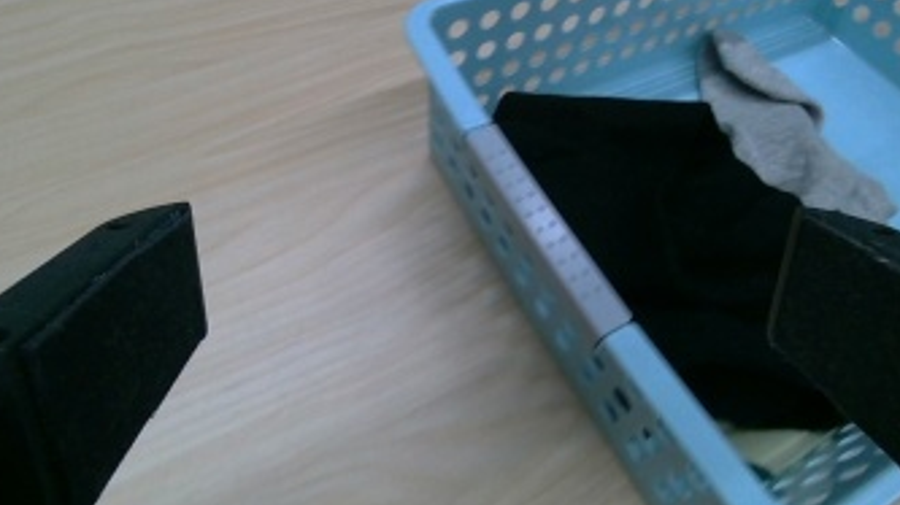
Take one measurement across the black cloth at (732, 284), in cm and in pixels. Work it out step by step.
True size ~ 14.7 cm
Edge pixels: (600, 98), (834, 426)
Size in pixels = sqrt((834 - 600)**2 + (426 - 98)**2) = 403 px
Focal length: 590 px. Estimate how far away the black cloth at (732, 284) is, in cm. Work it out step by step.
Depth = focal length * true size / size in pixels = 590 * 14.7 / 403 = 21.5 cm
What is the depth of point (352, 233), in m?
0.268
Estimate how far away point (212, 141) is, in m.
0.292
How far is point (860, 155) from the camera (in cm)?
30.9
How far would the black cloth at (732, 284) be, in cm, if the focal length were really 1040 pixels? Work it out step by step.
Depth = focal length * true size / size in pixels = 1040 * 14.7 / 403 = 37.9 cm
